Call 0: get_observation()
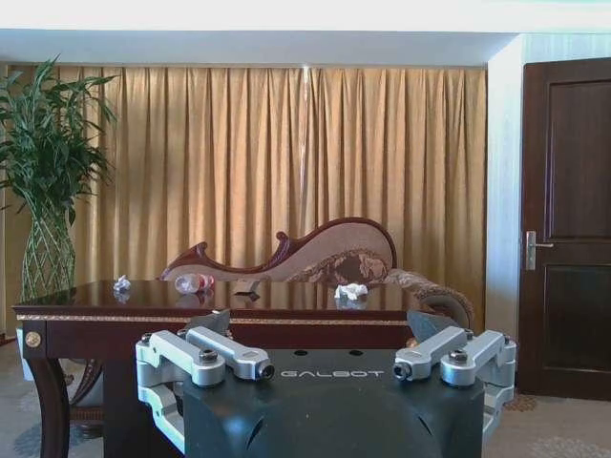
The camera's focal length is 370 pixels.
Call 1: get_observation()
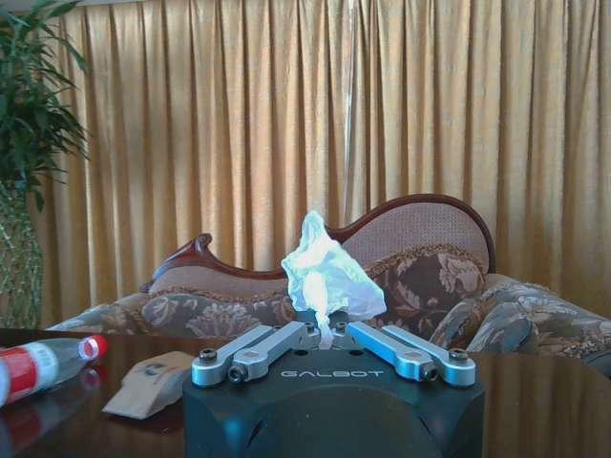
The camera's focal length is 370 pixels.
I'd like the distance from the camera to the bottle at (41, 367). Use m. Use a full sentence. The camera sees the bottle at (41, 367) at a depth of 0.45 metres.
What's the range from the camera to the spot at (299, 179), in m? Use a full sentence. The distance from the camera to the spot at (299, 179) is 2.33 metres.
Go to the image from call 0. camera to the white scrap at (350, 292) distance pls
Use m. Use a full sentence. Relative to the camera, the white scrap at (350, 292) sits at a depth of 1.15 metres.
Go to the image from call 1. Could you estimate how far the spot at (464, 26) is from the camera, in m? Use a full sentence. From the lens, the spot at (464, 26) is about 2.17 metres away.
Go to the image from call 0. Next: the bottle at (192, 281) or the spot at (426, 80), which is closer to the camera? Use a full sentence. Depth-wise, of the bottle at (192, 281) and the spot at (426, 80), the nearer is the bottle at (192, 281).
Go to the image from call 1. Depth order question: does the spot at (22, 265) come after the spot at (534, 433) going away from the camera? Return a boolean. true
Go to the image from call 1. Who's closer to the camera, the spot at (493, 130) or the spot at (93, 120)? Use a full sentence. Of the spot at (493, 130) and the spot at (93, 120), the lower depth value goes to the spot at (493, 130).
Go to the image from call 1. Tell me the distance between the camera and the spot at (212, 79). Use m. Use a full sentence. From where the picture was taken, the spot at (212, 79) is about 2.36 metres away.
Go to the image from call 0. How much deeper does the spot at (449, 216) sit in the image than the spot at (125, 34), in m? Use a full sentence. The spot at (449, 216) is more remote from the camera than the spot at (125, 34) by 0.78 metres.
